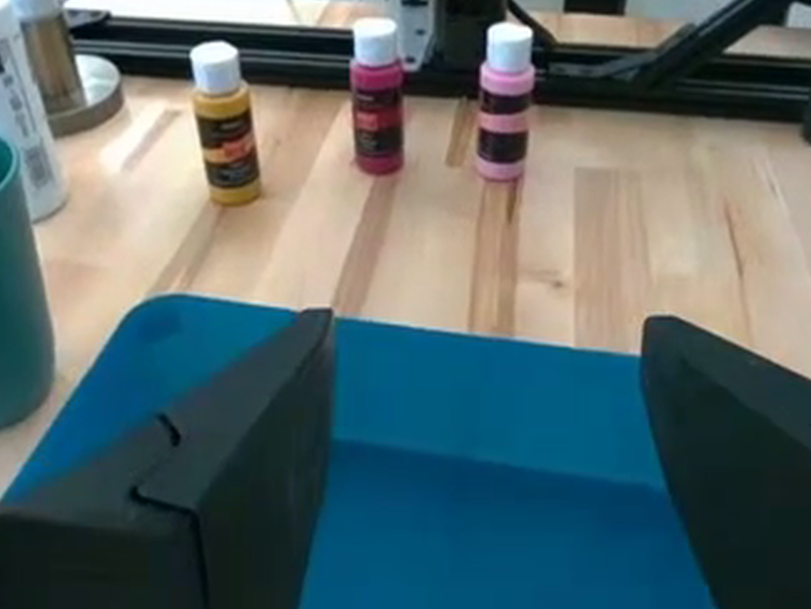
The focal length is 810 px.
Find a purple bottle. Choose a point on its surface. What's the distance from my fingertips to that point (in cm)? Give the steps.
Where the fingertips would meet: at (491, 345), depth ≈ 11.0 cm
Purple bottle: at (505, 71), depth ≈ 49.2 cm
Ahead = object depth - fingertip depth = 49.2 - 11.0 = 38.2 cm
Right of the fingertips ≈ 4.4 cm
Down from the fingertips ≈ -10.0 cm
Straight-line distance = √(ahead² + right² + down²) = √(38.2² + 4.4² + (-10.0)²) = 39.7 cm
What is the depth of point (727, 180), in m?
0.53
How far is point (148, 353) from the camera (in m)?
0.34
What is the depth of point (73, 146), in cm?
57.1
